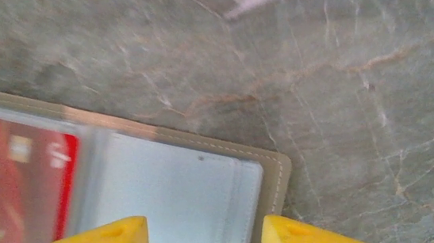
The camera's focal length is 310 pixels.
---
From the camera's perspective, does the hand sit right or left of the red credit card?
right
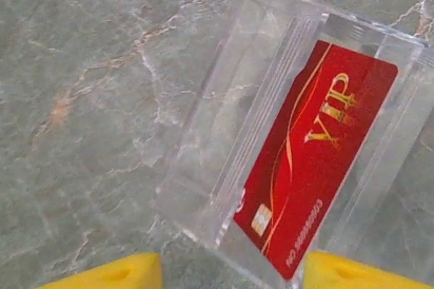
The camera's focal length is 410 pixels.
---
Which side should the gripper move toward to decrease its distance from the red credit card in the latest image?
right
